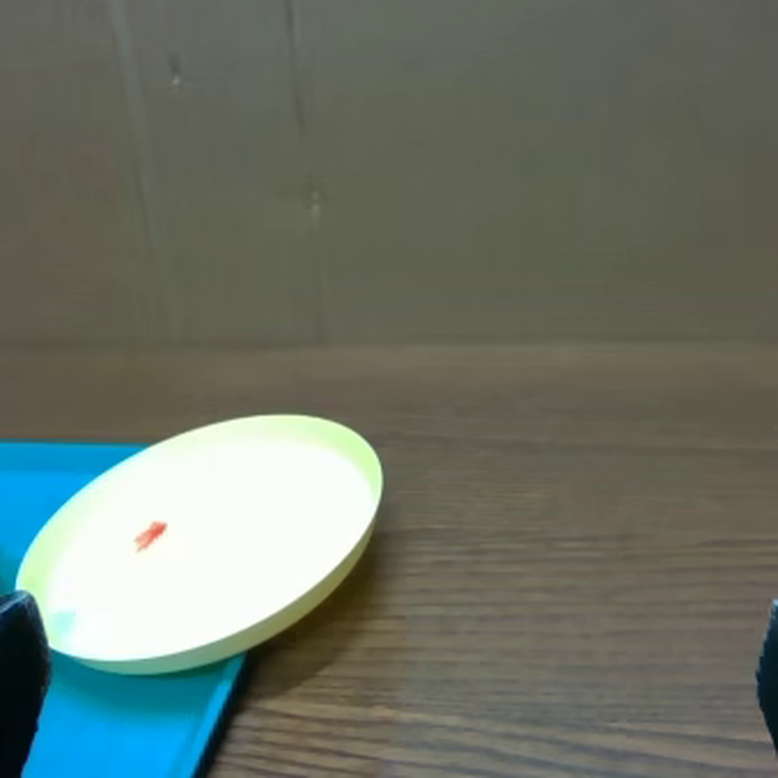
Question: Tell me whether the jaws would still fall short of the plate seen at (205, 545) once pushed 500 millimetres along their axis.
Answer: No

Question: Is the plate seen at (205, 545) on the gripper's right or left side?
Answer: Left

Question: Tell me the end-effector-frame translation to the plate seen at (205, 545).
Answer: Left: 104 millimetres, then down: 180 millimetres, then forward: 245 millimetres

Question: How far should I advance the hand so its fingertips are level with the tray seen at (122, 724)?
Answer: About 141 millimetres

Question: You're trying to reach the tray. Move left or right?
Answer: Left

